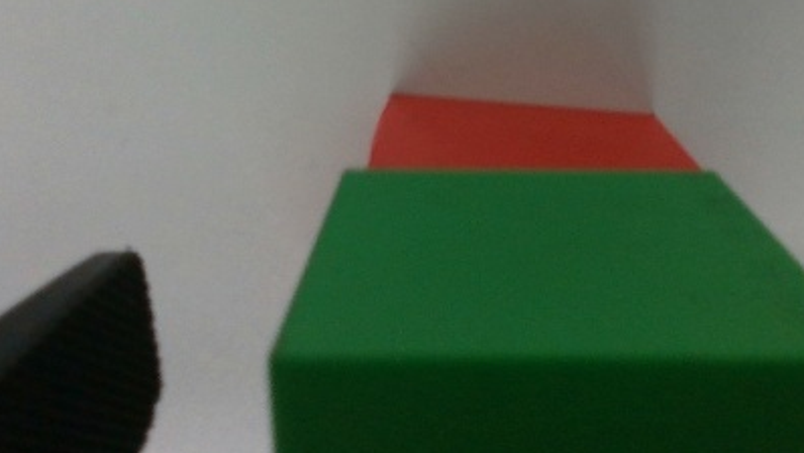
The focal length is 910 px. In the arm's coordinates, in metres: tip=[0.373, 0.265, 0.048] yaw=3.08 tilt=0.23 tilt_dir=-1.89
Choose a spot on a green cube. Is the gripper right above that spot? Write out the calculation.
Green cube: pixel (576, 322)
Where the gripper would land: (484, 239)
Offset right in the picture ~ 0.002 m
Offset up in the picture ~ 0.018 m, ignoring height (the point only appears below the landing spot because of the viewpoint)
Picture right, in the arm's axes = (cos(yaw), sin(yaw)) = (cos(3.08), sin(3.08)) = (-0.998, 0.062)
Picture up, in the arm's axes = (-sin(yaw), cos(yaw)) = (-0.062, -0.998)
Move = offset right * picture right + offset up * picture up = 0.002 * (-0.998, 0.062) + 0.018 * (-0.062, -0.998) = (-0.003, -0.018) m
Target = tip + move = (0.373, 0.265) + (-0.003, -0.018) = (0.370, 0.247) m
Distance to move = sqrt((-0.003)**2 + (-0.018)**2) = 0.018 m
Lined up (within 0.02 m)? 0.018 < 0.02, so yes
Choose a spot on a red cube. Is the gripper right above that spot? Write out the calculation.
Red cube: pixel (530, 132)
Where the gripper would land: (484, 239)
Offset right in the picture ~ 0.007 m
Offset up in the picture ~ 0.022 m
Picture right, in the arm's axes = (cos(yaw), sin(yaw)) = (cos(3.08), sin(3.08)) = (-0.998, 0.062)
Picture up, in the arm's axes = (-sin(yaw), cos(yaw)) = (-0.062, -0.998)
Move = offset right * picture right + offset up * picture up = 0.007 * (-0.998, 0.062) + 0.022 * (-0.062, -0.998) = (-0.008, -0.022) m
Target = tip + move = (0.373, 0.265) + (-0.008, -0.022) = (0.365, 0.243) m
Distance to move = sqrt((-0.008)**2 + (-0.022)**2) = 0.023 m
Lined up (within 0.02 m)? 0.023 >= 0.02, so no
